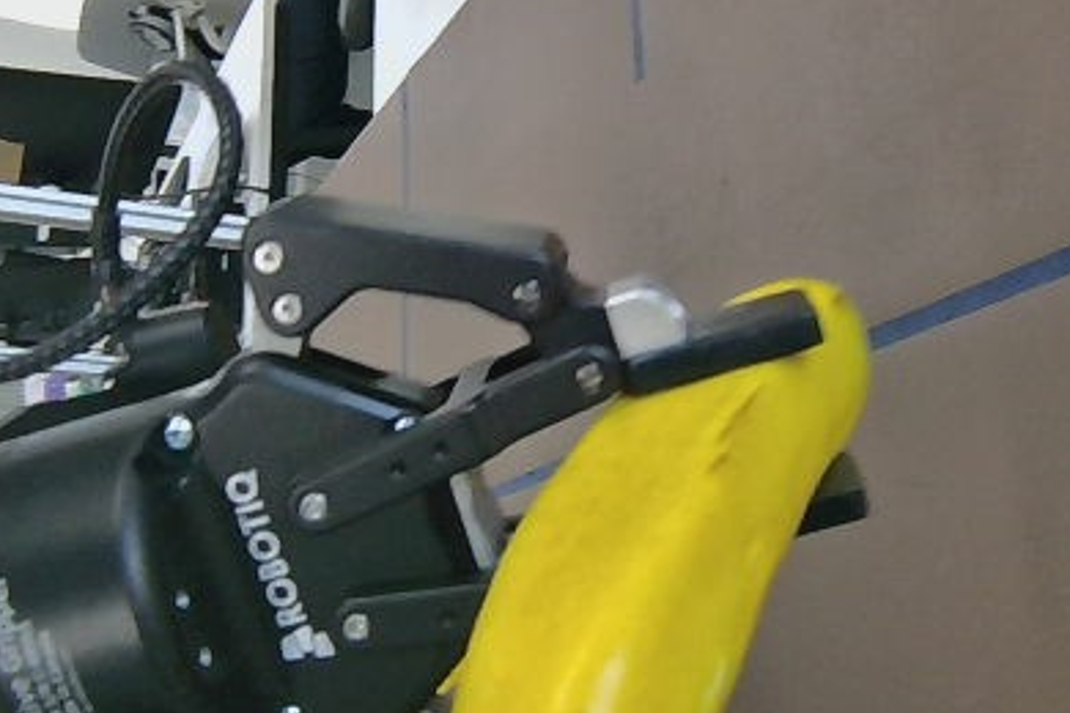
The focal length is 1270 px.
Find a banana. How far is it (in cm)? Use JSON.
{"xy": [632, 582], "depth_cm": 19.6}
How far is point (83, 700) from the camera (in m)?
0.226
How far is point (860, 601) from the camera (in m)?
0.522
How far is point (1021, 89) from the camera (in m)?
0.472
